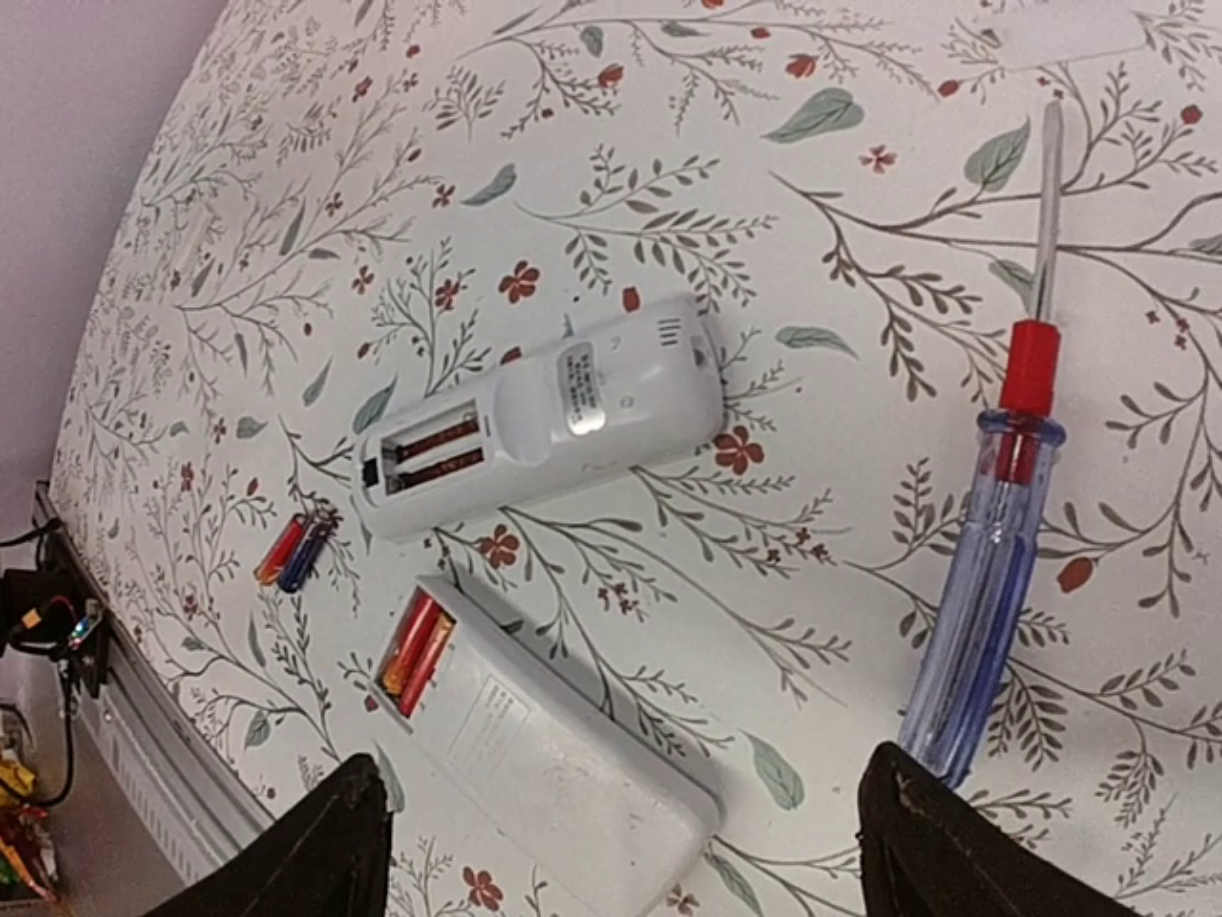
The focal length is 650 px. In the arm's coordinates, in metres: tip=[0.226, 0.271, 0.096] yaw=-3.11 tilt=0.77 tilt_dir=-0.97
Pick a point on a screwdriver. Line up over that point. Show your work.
Screwdriver: at (1020, 438)
Going straight down, the gripper lands at: (768, 691)
Error right in the image ≈ 0.071 m
Error up in the image ≈ 0.061 m
Image right, in the arm's axes = (cos(yaw), sin(yaw)) = (cos(-3.11), sin(-3.11)) = (-1.000, -0.032)
Image up, in the arm's axes = (-sin(yaw), cos(yaw)) = (0.032, -1.000)
Move = error right × image right + error up × image up = 0.071 × (-1.000, -0.032) + 0.061 × (0.032, -1.000) = (-0.069, -0.063) m
Goal = tip + move = (0.226, 0.271) + (-0.069, -0.063) = (0.157, 0.208) m
Length of the move = √((-0.069)² + (-0.063)²) = 0.093 m
Lined up already (within 0.02 m)? 0.093 ≥ 0.02, so no
